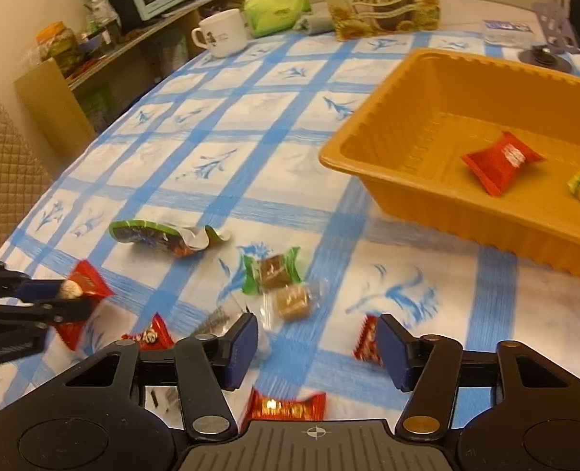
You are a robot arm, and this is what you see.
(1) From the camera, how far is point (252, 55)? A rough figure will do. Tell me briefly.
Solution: Approximately 615 mm.
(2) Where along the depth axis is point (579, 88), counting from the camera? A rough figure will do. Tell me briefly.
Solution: Close to 232 mm.
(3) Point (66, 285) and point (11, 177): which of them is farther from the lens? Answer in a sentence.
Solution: Point (11, 177) is further.
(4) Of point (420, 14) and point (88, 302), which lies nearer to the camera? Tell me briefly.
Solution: Closer: point (88, 302)
